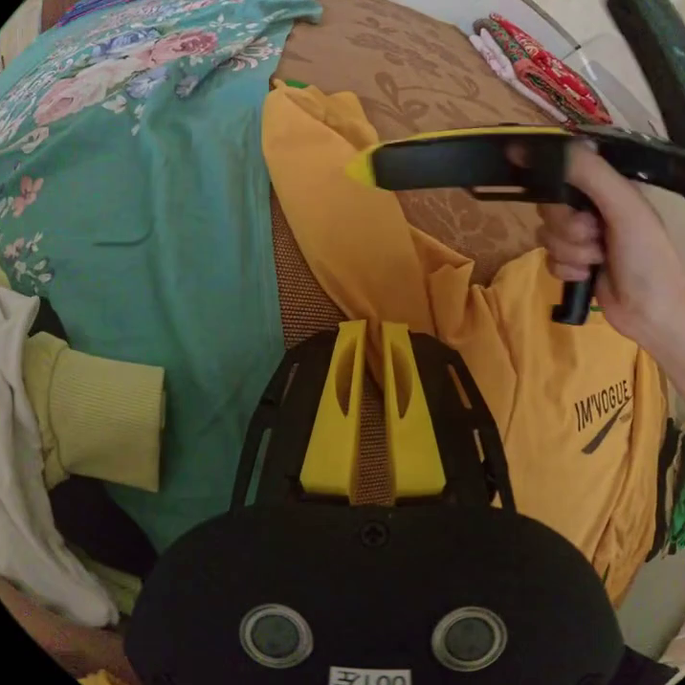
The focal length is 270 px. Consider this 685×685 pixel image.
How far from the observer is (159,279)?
14.4cm

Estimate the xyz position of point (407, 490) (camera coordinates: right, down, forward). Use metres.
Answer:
(0.016, 0.038, 0.062)

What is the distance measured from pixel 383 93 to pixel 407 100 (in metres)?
0.039

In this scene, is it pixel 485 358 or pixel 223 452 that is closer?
pixel 223 452

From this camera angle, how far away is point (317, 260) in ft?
0.596

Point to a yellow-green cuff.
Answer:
[94,410]

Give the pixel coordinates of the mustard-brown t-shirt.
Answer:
(529, 396)

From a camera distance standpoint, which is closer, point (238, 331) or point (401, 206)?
point (238, 331)

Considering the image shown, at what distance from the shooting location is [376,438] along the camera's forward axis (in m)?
0.171

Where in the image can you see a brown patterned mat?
(414, 71)

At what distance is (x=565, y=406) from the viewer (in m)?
0.225

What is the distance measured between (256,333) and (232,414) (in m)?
0.050

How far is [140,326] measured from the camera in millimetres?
139

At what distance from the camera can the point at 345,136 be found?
21.8cm

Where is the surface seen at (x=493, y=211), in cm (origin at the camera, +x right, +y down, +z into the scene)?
(17.8, -15.7, 26.7)

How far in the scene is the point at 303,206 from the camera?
186mm

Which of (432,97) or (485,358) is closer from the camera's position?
(485,358)

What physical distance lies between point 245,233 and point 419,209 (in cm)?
16.0

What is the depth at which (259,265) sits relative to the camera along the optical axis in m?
0.169
